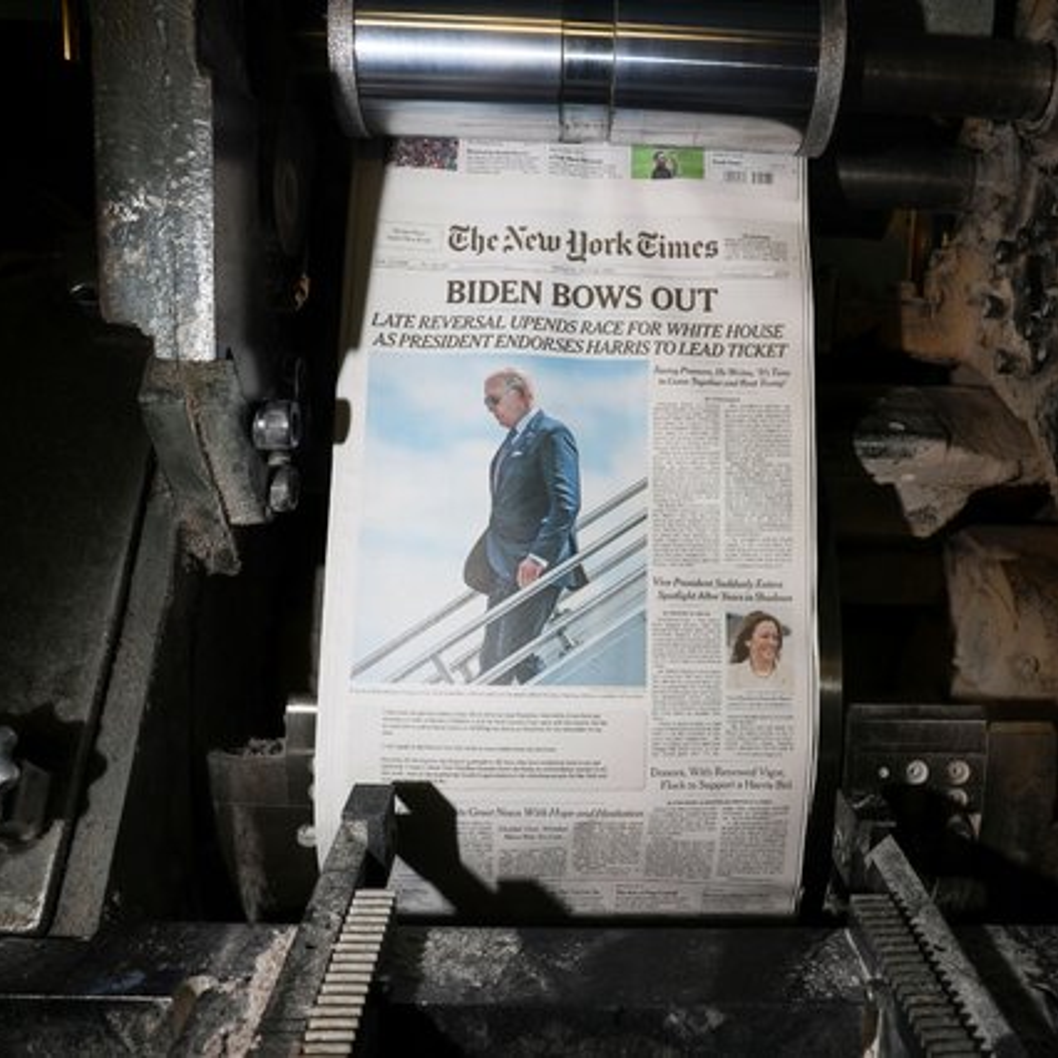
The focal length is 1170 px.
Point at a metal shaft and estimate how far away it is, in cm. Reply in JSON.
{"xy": [957, 78], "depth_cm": 76.1}
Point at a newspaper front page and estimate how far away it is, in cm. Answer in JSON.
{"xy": [577, 527], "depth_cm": 75.9}
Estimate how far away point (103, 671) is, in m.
0.69
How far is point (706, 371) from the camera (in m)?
0.79
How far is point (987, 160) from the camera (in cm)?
86.3
